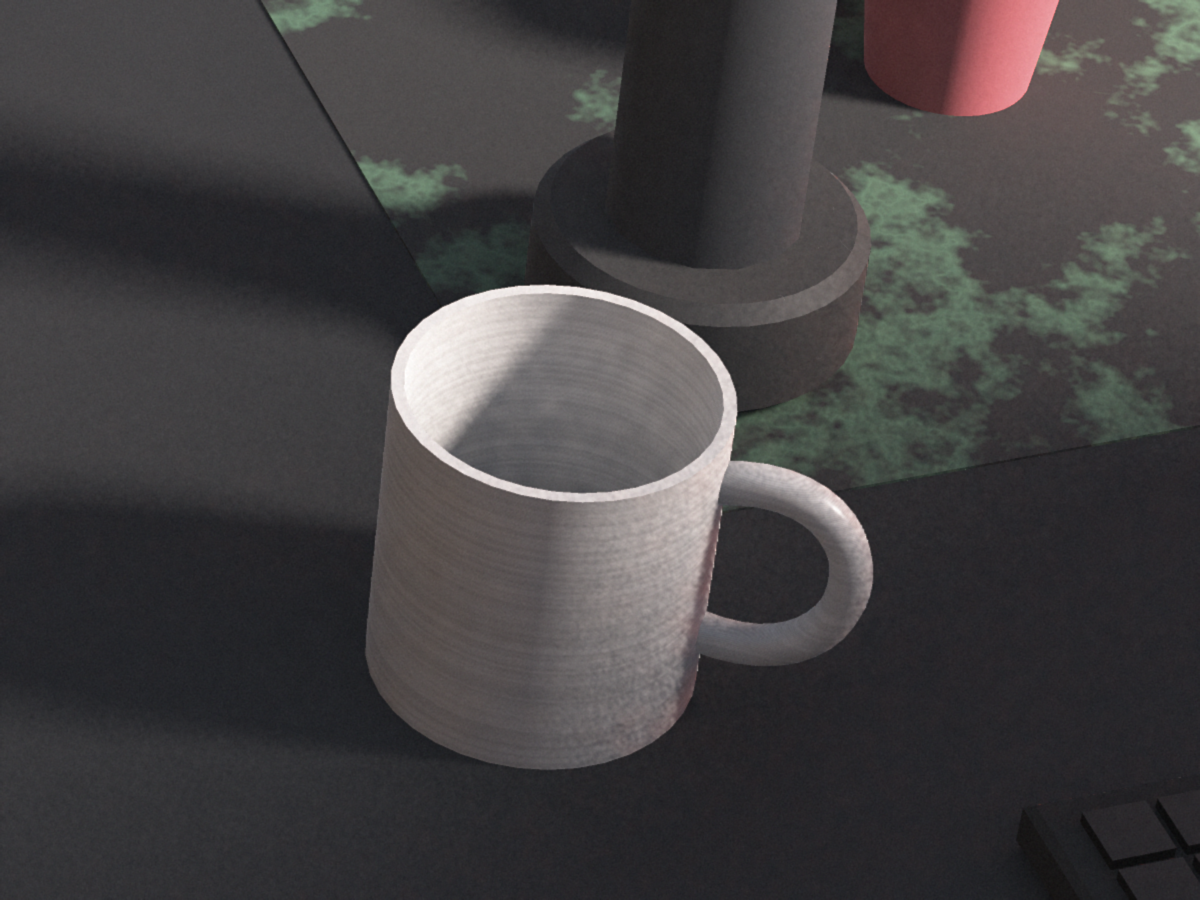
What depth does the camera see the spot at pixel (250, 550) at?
45.0 inches
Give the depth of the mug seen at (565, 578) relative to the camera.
41.6 inches
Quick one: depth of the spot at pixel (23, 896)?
41.1 inches
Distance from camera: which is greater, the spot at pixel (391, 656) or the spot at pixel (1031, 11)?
the spot at pixel (1031, 11)
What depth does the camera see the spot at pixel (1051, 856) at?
42.2 inches
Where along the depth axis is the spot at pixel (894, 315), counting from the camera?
48.8 inches
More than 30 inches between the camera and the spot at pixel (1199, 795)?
yes
